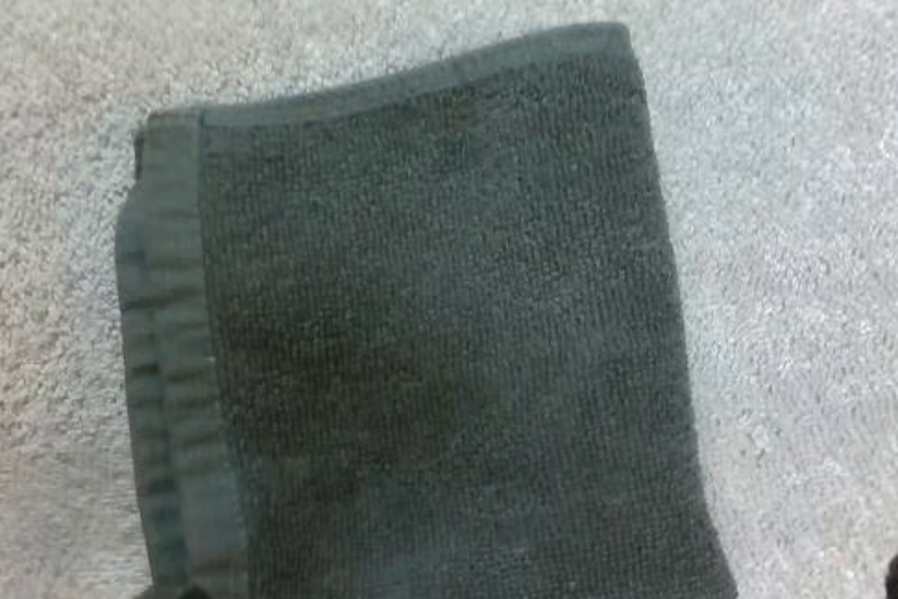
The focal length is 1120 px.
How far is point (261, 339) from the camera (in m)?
0.296
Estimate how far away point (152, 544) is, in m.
0.301
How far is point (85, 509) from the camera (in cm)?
31.0
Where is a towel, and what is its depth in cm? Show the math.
Location: (405, 350)
Edges: (131, 414), (678, 315)
Size in pixels = √((678 − 131)² + (414 − 315)²) = 556 px
Actual size ≈ 14.6 cm
Depth = focal length × actual size ÷ size in pixels = 1120 × 14.6 ÷ 556 = 29.4 cm
